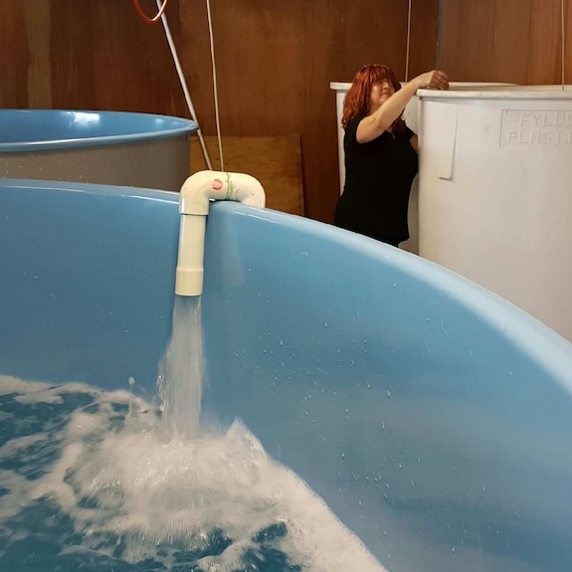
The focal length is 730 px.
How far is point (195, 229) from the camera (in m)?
1.017
